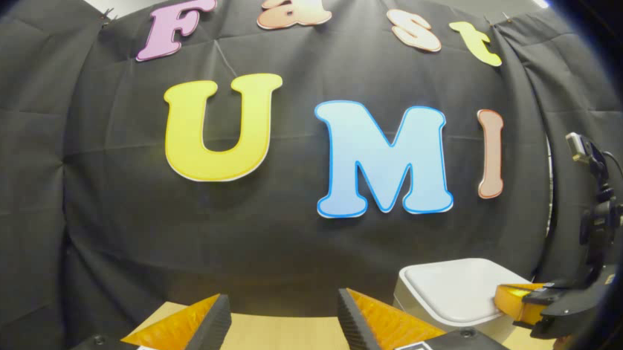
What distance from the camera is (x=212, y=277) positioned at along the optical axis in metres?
0.535

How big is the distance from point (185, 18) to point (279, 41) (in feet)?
1.669

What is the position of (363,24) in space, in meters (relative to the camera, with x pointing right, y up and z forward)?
(0.203, 0.592, 0.648)

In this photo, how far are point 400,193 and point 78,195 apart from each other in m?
1.019

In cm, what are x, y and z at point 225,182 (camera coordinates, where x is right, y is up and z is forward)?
(-21.0, -2.0, 55.0)

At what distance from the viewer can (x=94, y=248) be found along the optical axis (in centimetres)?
50.1

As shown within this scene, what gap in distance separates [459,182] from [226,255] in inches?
26.46

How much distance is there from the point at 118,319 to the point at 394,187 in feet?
3.547

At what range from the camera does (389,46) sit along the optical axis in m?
0.618

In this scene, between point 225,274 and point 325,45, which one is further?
point 325,45

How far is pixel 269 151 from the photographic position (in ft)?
1.845

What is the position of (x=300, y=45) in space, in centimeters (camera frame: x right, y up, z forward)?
(-2.0, 46.9, 64.5)

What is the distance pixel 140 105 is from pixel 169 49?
12.63 inches

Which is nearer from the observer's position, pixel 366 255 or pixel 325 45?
pixel 366 255

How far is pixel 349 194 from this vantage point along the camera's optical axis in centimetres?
55.2

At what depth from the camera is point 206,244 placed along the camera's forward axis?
1.765 feet

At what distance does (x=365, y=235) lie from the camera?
560 mm

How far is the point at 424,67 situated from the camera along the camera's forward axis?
60.7 cm

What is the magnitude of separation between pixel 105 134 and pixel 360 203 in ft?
2.633

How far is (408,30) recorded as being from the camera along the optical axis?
0.632 meters
